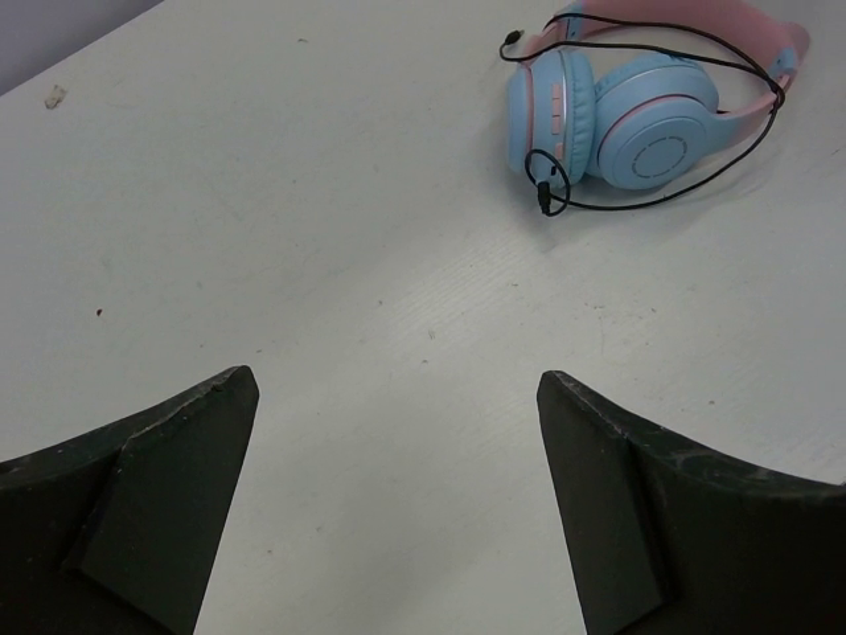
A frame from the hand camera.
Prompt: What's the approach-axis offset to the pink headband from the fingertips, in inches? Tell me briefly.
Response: The pink headband: 11.8 inches.

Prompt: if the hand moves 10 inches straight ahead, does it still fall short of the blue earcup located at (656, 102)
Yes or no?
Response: no

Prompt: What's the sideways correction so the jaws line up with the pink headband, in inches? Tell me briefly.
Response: Roughly 10.2 inches to the right.

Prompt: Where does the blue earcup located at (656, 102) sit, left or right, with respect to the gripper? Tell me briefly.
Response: Right, that's it.

